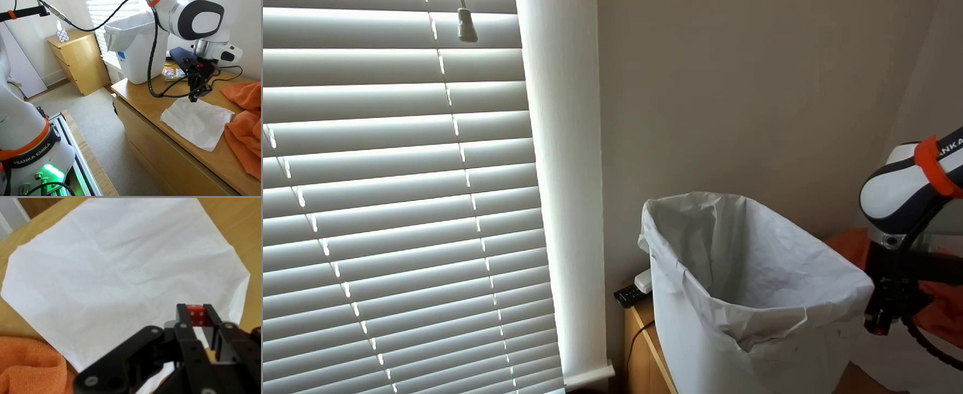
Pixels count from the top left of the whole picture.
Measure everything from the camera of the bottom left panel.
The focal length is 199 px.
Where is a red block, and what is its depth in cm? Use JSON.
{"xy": [198, 315], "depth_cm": 15.6}
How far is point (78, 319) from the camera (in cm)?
20.7
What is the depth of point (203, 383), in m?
0.073
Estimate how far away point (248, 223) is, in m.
0.197
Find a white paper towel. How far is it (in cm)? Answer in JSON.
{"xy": [112, 268], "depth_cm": 19.9}
